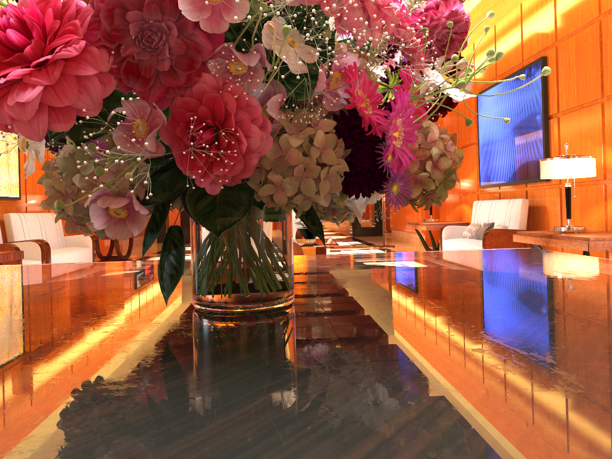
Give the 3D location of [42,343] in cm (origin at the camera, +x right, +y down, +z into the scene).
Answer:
(-27, 14, 54)

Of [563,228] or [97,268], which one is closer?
[97,268]

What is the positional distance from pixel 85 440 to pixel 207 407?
0.08 m

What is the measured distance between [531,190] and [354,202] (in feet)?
21.4

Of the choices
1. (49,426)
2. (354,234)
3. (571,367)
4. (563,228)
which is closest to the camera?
(49,426)

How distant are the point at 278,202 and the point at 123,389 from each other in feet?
0.79

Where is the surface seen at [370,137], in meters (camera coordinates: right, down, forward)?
(0.07, -0.08, 0.60)

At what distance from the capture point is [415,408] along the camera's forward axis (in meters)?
0.34

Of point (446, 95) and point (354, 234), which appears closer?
point (446, 95)

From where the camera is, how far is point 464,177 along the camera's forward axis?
893 cm

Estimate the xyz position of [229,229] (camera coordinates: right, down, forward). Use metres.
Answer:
(-0.08, 0.02, 0.54)

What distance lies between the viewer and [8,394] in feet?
1.28

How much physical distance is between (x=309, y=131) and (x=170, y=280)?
0.81 ft

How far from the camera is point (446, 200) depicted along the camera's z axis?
9852 mm

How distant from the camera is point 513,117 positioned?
6.93 meters

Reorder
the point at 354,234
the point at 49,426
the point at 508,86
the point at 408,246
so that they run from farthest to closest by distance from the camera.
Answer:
the point at 354,234
the point at 408,246
the point at 508,86
the point at 49,426

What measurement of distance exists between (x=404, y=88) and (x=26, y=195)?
8.42 meters

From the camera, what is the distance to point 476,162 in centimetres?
837

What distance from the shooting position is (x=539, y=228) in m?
6.44

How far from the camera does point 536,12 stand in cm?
638

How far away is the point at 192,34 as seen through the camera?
1.62ft

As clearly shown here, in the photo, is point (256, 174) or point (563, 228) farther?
point (563, 228)

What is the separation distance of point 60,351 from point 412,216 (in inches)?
476
